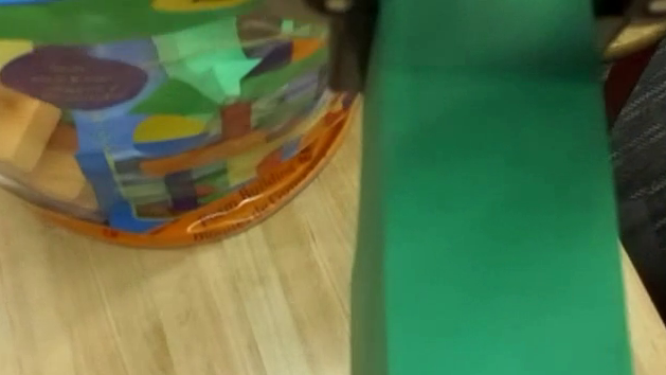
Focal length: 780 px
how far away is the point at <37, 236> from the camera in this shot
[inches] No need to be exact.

14 inches

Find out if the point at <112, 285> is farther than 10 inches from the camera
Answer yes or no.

yes

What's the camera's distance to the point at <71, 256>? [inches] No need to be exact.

14 inches

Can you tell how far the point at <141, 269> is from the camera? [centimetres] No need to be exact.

34 centimetres

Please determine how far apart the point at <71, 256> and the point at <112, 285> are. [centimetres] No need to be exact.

2 centimetres

